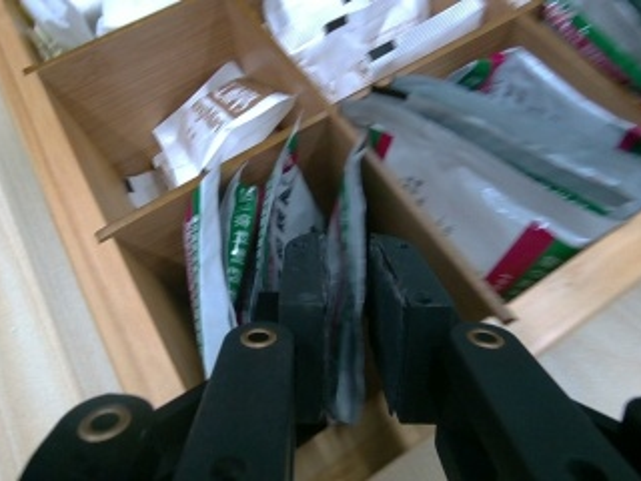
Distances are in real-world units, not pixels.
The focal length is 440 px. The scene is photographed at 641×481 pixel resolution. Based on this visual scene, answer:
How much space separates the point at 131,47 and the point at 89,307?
0.10m

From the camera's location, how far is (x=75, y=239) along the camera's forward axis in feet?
0.36

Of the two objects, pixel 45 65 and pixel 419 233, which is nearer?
pixel 419 233

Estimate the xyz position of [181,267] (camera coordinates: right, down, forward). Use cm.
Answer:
(-4.5, 0.9, 13.9)

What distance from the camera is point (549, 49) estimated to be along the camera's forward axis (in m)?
0.13

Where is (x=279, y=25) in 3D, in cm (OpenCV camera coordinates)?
(-1.5, -7.9, 16.0)

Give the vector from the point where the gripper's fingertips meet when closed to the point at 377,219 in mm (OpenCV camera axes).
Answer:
(11, -13, 14)

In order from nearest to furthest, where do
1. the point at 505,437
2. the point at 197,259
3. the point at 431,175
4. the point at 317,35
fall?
the point at 505,437 < the point at 197,259 < the point at 431,175 < the point at 317,35

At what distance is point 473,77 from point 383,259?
7.5 cm

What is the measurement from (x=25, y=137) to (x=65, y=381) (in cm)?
9.6

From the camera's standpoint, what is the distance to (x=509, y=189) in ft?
0.37

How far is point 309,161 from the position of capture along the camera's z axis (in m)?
0.13

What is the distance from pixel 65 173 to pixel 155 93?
0.06 m

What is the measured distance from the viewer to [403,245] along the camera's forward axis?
95mm

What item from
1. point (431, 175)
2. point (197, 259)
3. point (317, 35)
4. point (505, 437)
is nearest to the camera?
point (505, 437)

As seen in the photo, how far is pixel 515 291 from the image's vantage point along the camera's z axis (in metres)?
0.12

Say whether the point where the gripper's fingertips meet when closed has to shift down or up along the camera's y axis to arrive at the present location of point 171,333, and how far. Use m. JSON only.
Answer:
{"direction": "down", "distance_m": 0.017}

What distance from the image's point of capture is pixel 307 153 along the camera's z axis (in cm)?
12.9

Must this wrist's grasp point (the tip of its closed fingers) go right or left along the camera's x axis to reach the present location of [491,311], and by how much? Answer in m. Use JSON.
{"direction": "right", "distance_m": 0.032}

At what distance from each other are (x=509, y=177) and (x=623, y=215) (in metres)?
0.03

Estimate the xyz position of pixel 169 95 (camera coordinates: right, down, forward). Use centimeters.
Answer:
(-6.0, -5.8, 17.0)

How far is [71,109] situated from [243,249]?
9.7 centimetres

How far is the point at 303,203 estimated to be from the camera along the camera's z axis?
0.13 m

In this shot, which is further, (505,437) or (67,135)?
(67,135)

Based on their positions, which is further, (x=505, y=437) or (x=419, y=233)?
(x=419, y=233)

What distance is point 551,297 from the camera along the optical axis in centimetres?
9.9

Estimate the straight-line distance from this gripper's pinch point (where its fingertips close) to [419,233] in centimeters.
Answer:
2.1
